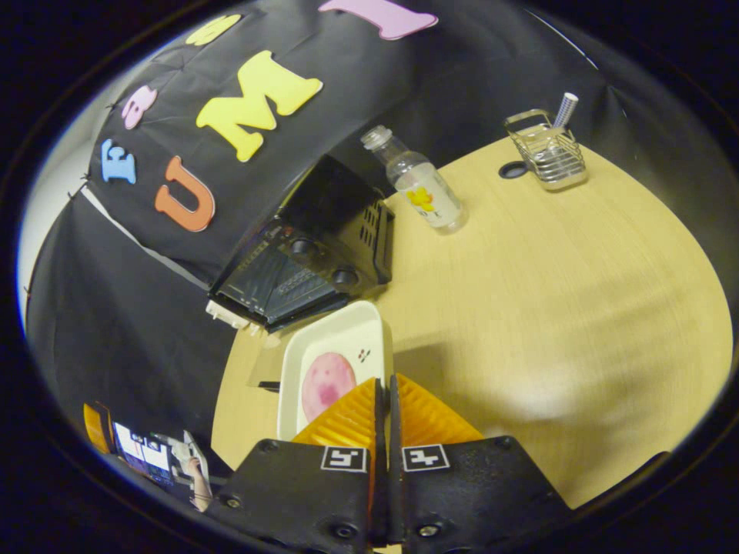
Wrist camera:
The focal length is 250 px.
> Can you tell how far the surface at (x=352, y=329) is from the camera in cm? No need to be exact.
21 cm
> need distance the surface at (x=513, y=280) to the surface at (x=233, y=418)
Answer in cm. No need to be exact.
79 cm
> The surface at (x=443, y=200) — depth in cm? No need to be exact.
30 cm
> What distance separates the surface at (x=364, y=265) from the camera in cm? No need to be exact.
34 cm
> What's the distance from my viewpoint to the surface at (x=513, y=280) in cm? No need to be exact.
24 cm
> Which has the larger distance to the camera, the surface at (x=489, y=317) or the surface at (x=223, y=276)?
The surface at (x=223, y=276)
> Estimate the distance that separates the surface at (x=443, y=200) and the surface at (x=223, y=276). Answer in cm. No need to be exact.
42 cm
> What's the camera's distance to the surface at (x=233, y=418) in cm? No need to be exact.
53 cm
